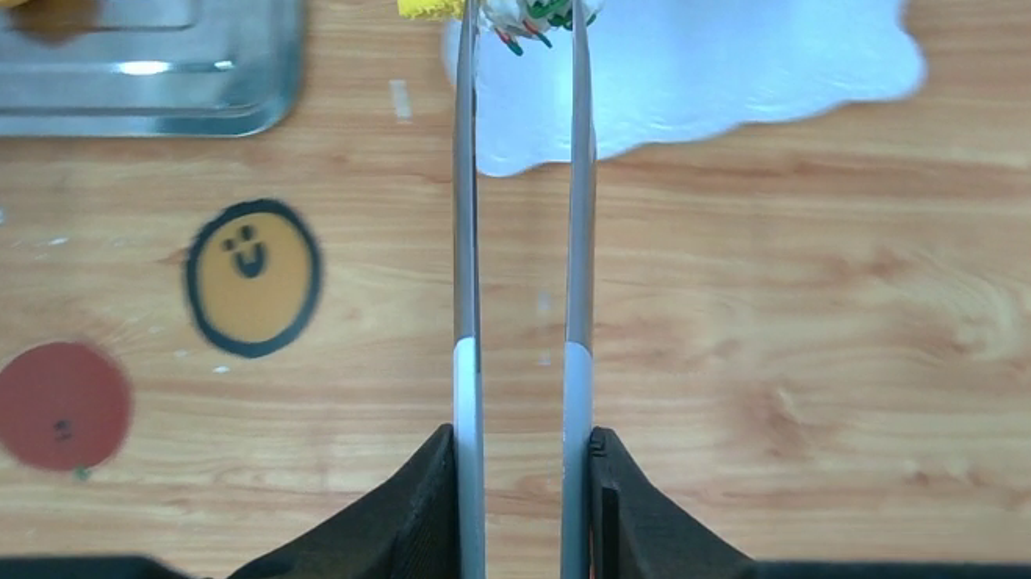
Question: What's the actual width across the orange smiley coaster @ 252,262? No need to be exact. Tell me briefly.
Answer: A grasp on the orange smiley coaster @ 252,262 requires a jaw opening of about 8 centimeters.

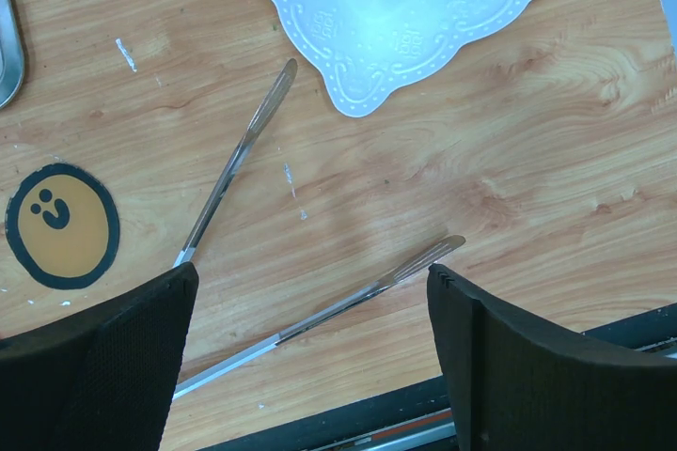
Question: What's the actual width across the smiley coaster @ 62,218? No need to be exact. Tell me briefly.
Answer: A grasp on the smiley coaster @ 62,218 requires a jaw opening of about 9 centimeters.

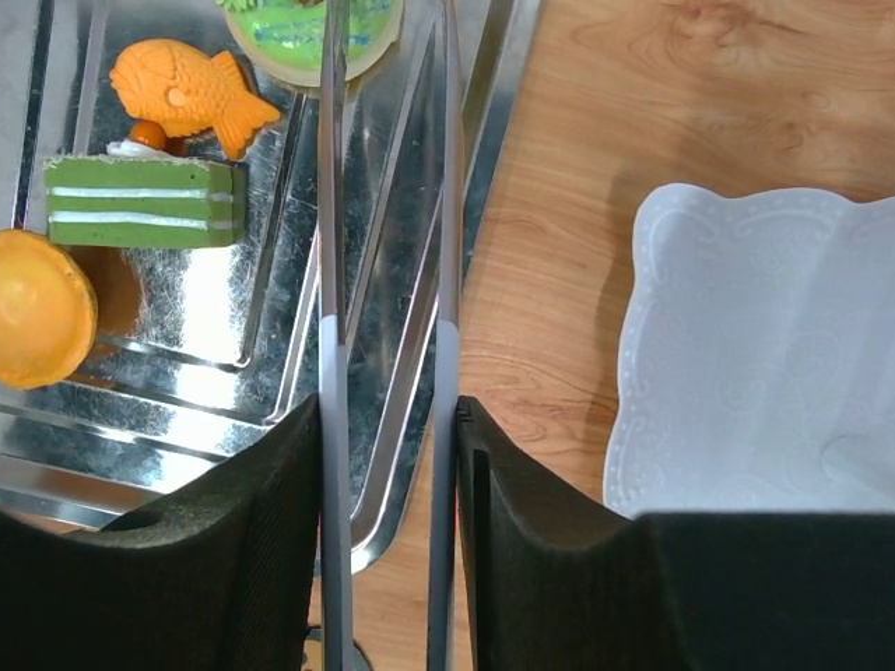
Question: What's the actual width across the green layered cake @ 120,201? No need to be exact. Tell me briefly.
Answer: A grasp on the green layered cake @ 120,201 requires a jaw opening of about 3 centimeters.

